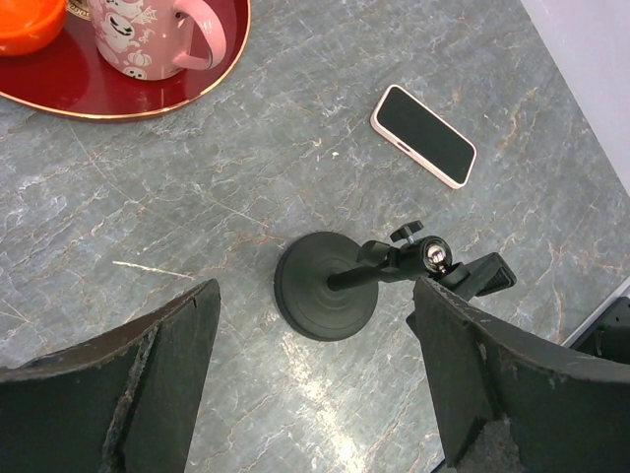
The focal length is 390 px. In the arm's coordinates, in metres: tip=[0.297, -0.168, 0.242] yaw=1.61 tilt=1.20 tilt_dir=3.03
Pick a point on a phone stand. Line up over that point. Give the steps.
Phone stand: at (327, 278)
Going straight down, the gripper lands at: (230, 326)
Error right in the picture ≈ 0.091 m
Error up in the picture ≈ 0.047 m
Picture right, in the arm's axes = (cos(yaw), sin(yaw)) = (cos(1.61), sin(1.61)) = (-0.039, 0.999)
Picture up, in the arm's axes = (-sin(yaw), cos(yaw)) = (-0.999, -0.039)
Move = error right × picture right + error up × picture up = 0.091 × (-0.039, 0.999) + 0.047 × (-0.999, -0.039) = (-0.051, 0.089) m
New position = tip + move = (0.297, -0.168) + (-0.051, 0.089) = (0.246, -0.079) m
Distance to move = √((-0.051)² + 0.089²) = 0.103 m
Lined up before moving (within 0.02 m)? 0.103 ≥ 0.02, so no
